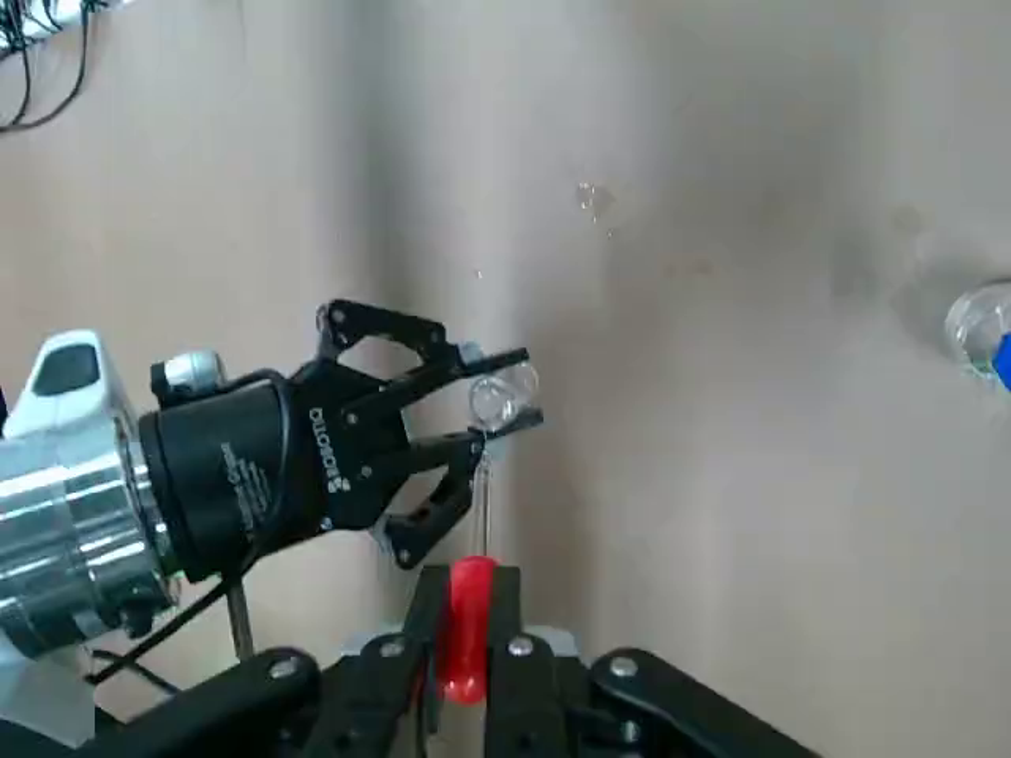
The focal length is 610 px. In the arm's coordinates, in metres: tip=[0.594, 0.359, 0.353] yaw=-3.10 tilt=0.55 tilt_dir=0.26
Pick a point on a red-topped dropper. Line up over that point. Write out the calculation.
Red-topped dropper: at (466, 640)
Going straight down, the gripper lands at: (744, 359)
Error right in the picture ≈ 0.011 m, after correcting for the viewing angle (in raw pixels, the point is left of the landing spot)
Error up in the picture ≈ 0.004 m
Picture right, in the arm's axes = (cos(yaw), sin(yaw)) = (cos(-3.10), sin(-3.10)) = (-0.999, -0.042)
Picture up, in the arm's axes = (-sin(yaw), cos(yaw)) = (0.042, -0.999)
Move = error right × picture right + error up × picture up = 0.011 × (-0.999, -0.042) + 0.004 × (0.042, -0.999) = (-0.011, -0.004) m
Target = tip + move = (0.594, 0.359) + (-0.011, -0.004) = (0.583, 0.355) m
Distance to move = √((-0.011)² + (-0.004)²) = 0.012 m
Lined up to begin with (within 0.02 m)? 0.012 < 0.02, so yes
